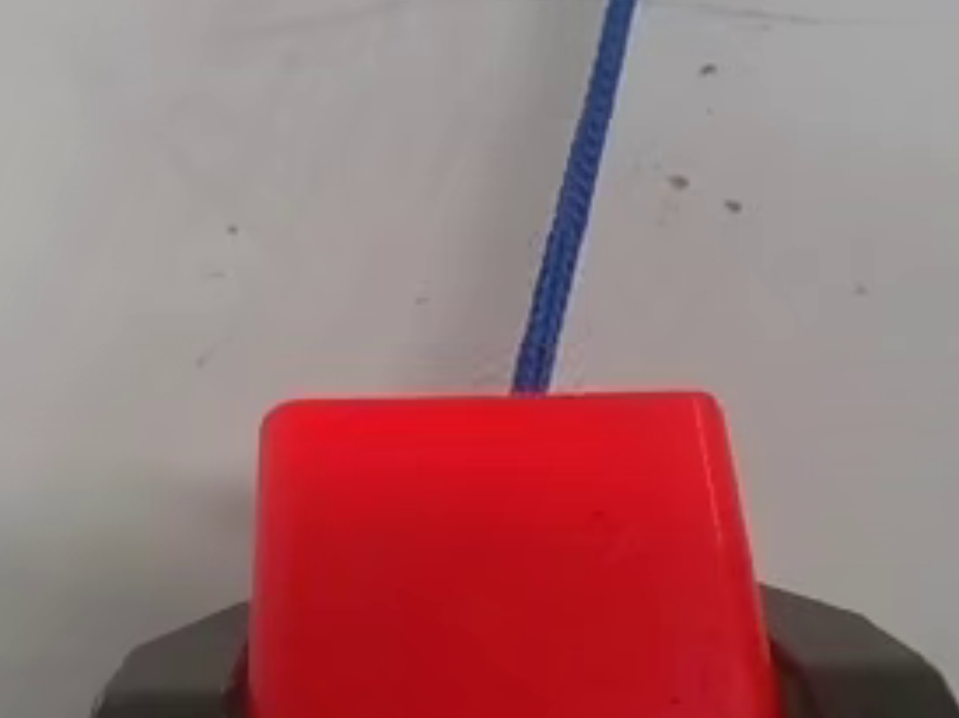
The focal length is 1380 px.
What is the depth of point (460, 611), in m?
0.08
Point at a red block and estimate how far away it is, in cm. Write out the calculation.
Location: (512, 667)
Edges: (251, 699), (773, 688)
Span in pixels = sqrt((773 - 251)^2 + (699 - 688)^2) = 522 px
Actual span ≈ 2.9 cm
Distance from the camera = focal length * actual span / span in pixels = 1380 * 2.9 / 522 = 7.7 cm
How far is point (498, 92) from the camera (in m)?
0.13
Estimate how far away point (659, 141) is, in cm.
12.4
